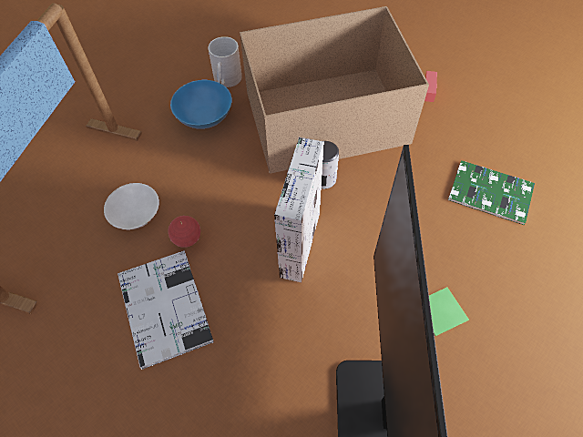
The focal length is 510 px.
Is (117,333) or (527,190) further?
(527,190)

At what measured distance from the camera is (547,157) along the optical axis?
137.5 centimetres

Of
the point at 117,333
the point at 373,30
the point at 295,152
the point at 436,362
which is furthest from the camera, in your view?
the point at 373,30

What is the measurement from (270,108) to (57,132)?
60.3 centimetres

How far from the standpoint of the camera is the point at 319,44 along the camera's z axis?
1415 millimetres

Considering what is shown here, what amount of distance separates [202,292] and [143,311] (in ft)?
0.45

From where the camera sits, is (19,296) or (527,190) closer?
(19,296)

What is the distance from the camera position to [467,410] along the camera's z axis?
3.435 ft

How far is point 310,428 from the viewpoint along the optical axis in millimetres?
1034

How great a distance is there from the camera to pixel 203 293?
1188 millimetres

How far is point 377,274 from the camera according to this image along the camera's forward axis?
1.04 m

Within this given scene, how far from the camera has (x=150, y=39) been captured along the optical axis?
1.64m

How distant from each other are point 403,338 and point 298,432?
0.39 m

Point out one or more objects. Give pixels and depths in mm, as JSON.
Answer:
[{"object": "book", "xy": [492, 192], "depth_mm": 1307}, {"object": "bowl", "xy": [201, 104], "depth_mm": 1486}]

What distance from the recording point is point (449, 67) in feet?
5.10

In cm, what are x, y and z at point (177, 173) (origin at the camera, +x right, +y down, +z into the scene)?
(-30.5, -12.0, 136.6)

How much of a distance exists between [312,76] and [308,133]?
1.081ft

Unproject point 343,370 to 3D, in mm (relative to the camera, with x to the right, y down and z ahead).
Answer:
(111, 320, 1083)
